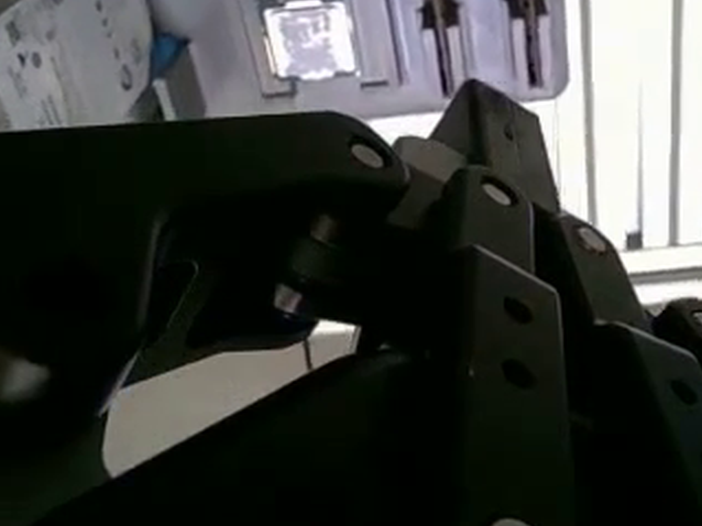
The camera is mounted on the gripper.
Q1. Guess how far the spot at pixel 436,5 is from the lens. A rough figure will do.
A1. 0.35 metres

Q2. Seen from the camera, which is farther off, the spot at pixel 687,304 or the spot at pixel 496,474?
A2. the spot at pixel 687,304

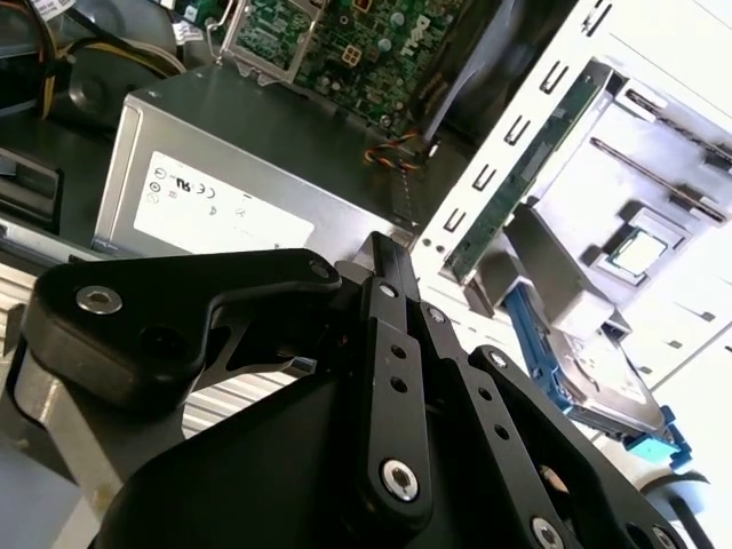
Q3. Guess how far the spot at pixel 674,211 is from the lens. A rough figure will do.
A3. 0.37 metres

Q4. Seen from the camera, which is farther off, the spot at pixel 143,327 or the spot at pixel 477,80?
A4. the spot at pixel 477,80

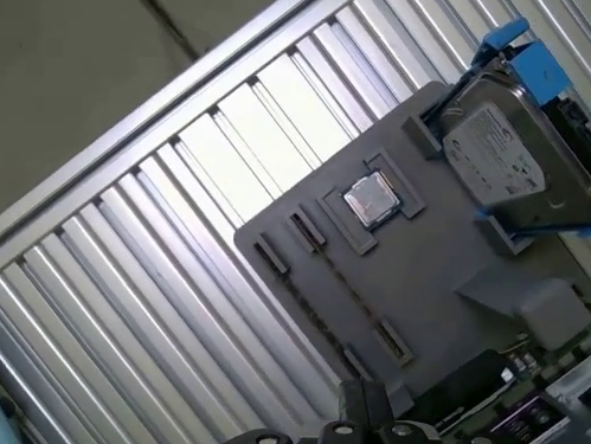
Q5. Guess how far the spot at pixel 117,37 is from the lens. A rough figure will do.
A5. 1.15 metres

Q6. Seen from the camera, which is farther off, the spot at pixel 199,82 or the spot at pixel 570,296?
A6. the spot at pixel 199,82

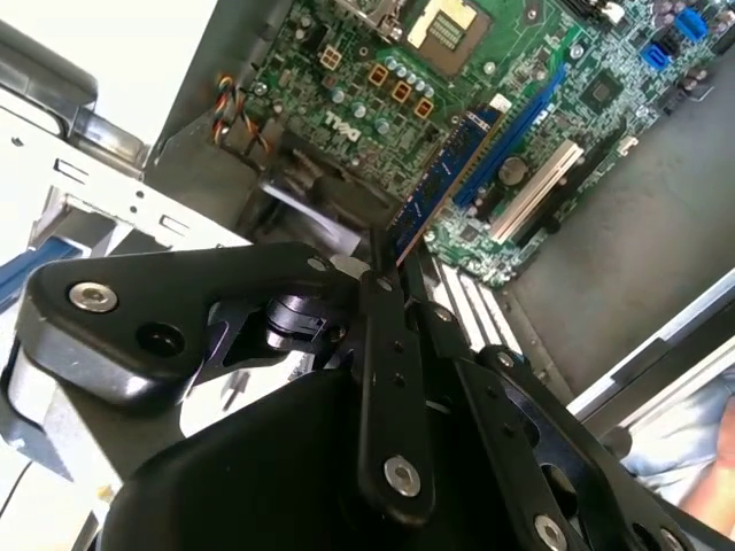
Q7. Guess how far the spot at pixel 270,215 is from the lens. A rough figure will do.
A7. 0.19 metres

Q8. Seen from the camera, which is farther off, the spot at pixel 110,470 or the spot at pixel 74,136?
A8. the spot at pixel 74,136

